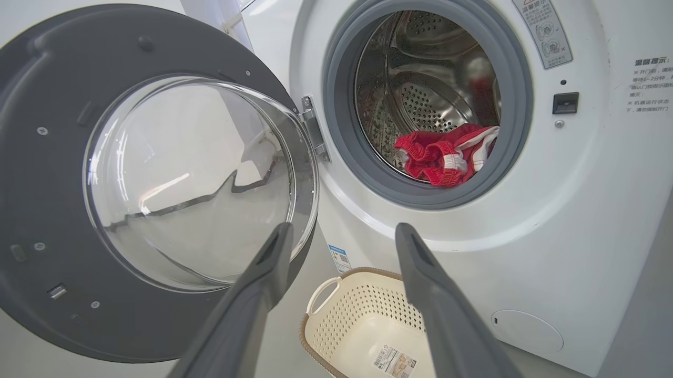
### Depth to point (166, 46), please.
Point (166, 46) sits about 29.1 cm away.

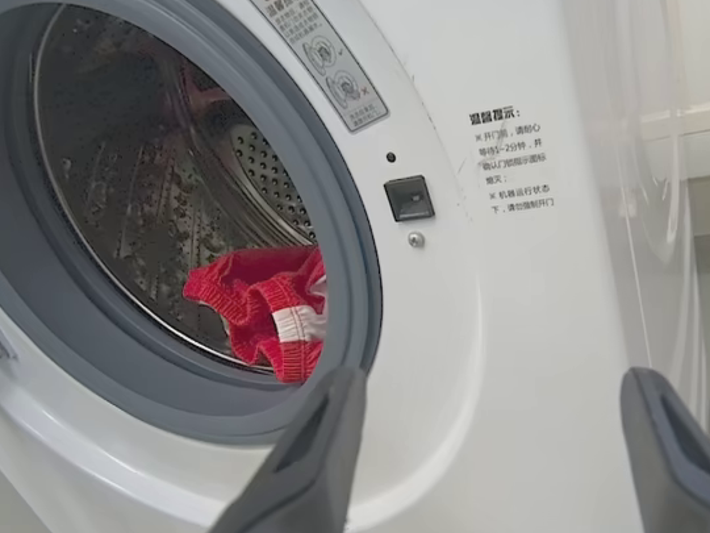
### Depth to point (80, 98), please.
Point (80, 98) sits about 57.2 cm away.

